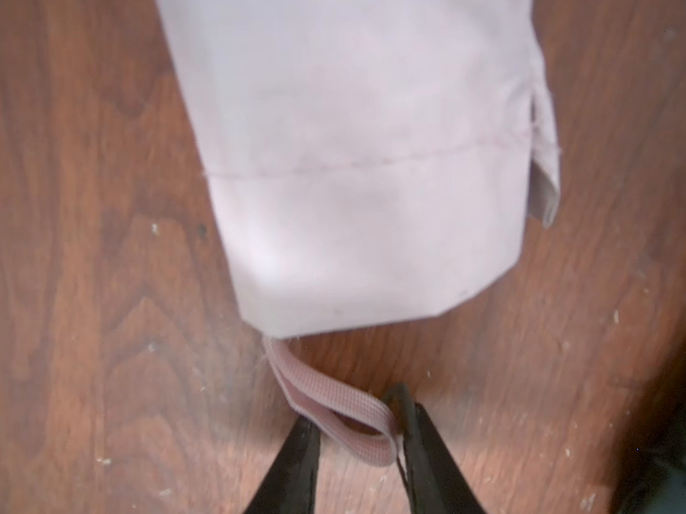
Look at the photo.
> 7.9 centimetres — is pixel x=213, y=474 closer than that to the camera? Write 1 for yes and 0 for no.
0
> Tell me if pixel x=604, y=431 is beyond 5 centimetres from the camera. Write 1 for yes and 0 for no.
1
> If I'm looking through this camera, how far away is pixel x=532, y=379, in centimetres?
9.5
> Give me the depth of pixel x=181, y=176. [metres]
0.084
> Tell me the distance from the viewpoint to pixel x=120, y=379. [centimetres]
10.0
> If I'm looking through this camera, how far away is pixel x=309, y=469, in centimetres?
9.1
